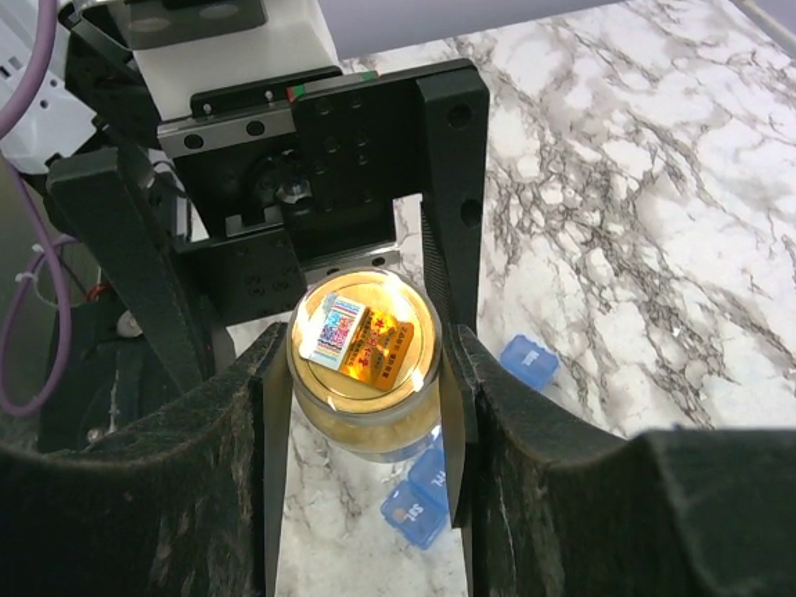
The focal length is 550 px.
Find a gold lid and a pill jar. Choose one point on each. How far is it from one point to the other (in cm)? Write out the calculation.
Gold lid: pixel (384, 291), depth: about 14.2 cm
Pill jar: pixel (366, 330), depth: about 13.7 cm
Offset in the image plane: about 1.0 cm
Depth offset = 14.2 - 13.7 = 0.5 cm
Total distance = sqrt(offset in the image plane^2 + depth offset^2) = sqrt(1.0^2 + 0.5^2) = 1.1 cm
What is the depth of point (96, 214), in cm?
15.7
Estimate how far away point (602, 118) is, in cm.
59.2
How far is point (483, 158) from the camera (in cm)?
17.7
